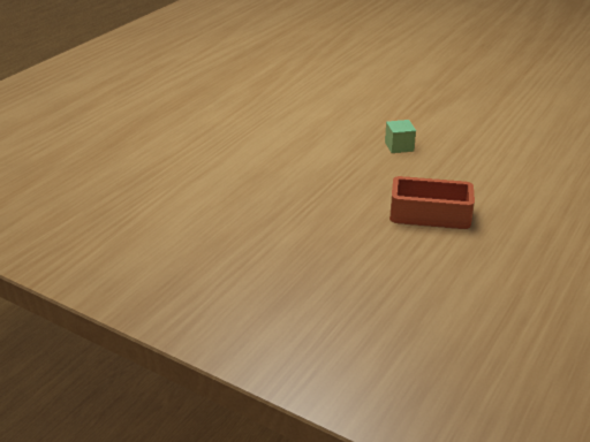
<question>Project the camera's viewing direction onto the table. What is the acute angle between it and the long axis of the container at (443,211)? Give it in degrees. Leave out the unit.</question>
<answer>82</answer>
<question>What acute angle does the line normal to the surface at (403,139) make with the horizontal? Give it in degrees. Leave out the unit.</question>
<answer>0</answer>
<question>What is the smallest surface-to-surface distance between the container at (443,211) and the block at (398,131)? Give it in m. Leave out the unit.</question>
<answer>0.099</answer>
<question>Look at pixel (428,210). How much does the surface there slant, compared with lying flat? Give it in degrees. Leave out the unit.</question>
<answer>90</answer>
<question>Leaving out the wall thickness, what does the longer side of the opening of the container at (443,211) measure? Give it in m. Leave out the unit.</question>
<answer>0.071</answer>
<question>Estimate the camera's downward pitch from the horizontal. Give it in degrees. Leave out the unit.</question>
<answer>34</answer>
